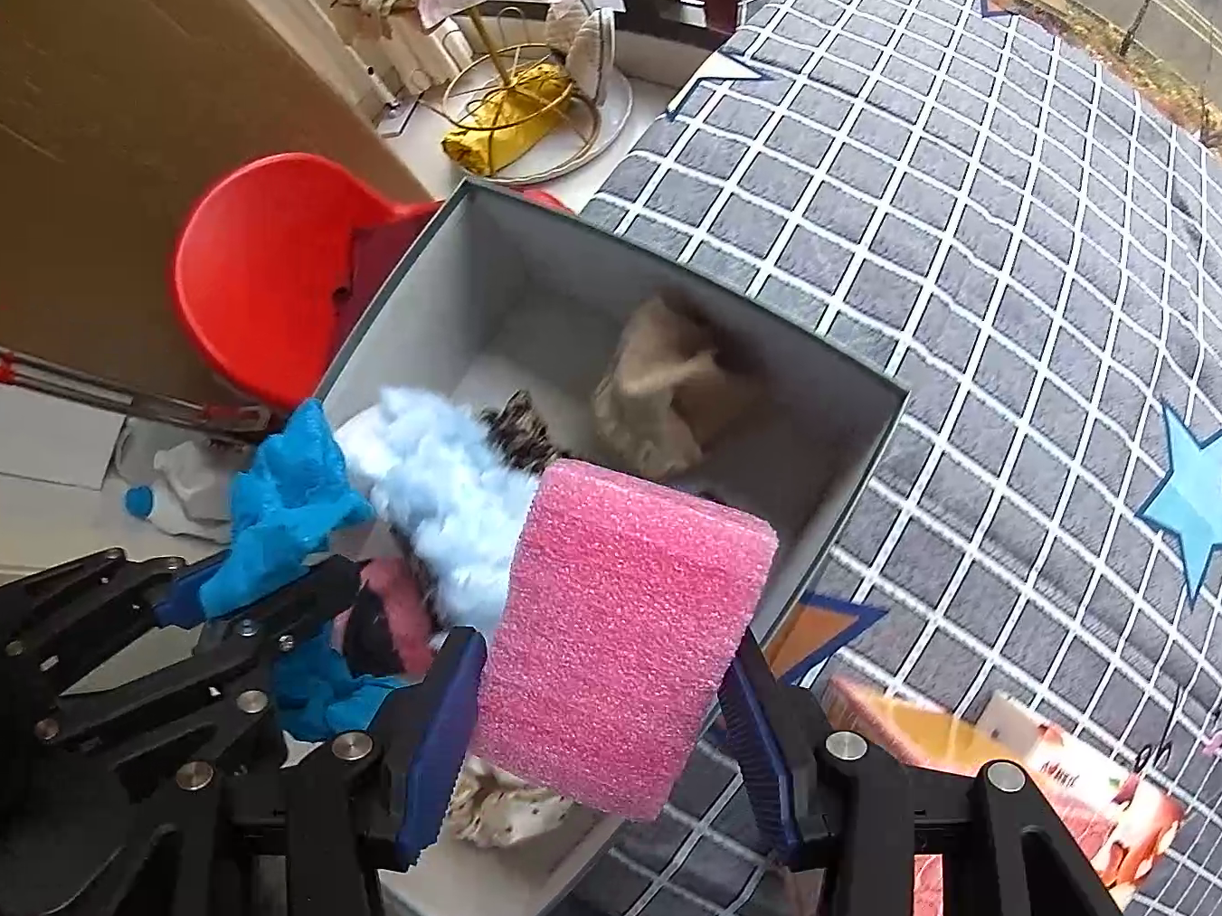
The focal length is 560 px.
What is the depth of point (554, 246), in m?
0.232
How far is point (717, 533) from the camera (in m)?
0.100
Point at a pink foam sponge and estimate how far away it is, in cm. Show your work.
Position in the image: (633, 580)
Opposite edges: (507, 602), (720, 678)
Size in pixels = √((720 - 507)² + (678 - 602)²) = 226 px
Physical size ≈ 4.4 cm
Distance = focal length × physical size / size in pixels = 560 × 4.4 / 226 = 10.9 cm
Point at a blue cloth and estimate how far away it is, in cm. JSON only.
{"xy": [291, 498], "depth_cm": 14.2}
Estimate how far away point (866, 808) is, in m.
0.061
